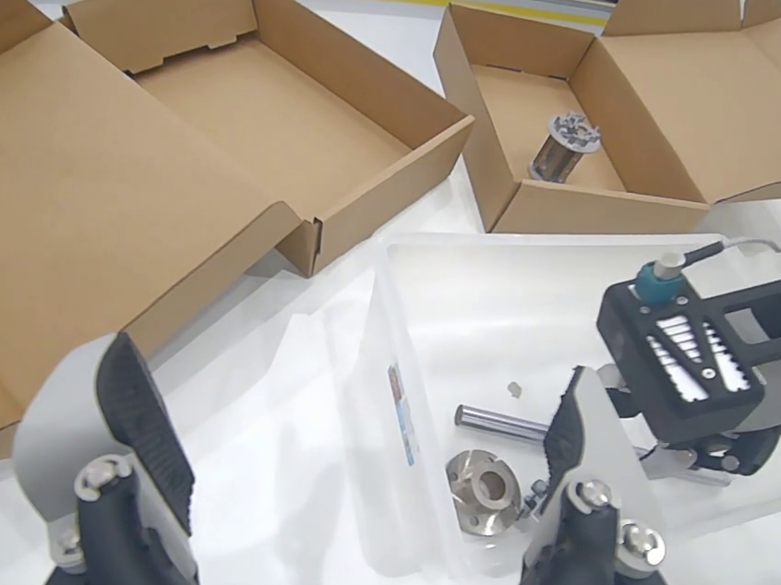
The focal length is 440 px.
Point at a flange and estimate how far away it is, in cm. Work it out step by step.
Location: (483, 488)
Edge pixels: (475, 450), (497, 536)
Apparent size = √((497 - 475)² + (536 - 450)²) = 89 px
True size ≈ 5.6 cm
Depth = focal length · true size / apparent size = 440 · 5.6 / 89 = 27.7 cm
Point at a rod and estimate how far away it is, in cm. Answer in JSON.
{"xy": [495, 418], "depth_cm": 31.7}
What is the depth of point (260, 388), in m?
0.310
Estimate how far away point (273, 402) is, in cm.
30.6
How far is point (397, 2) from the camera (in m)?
1.599
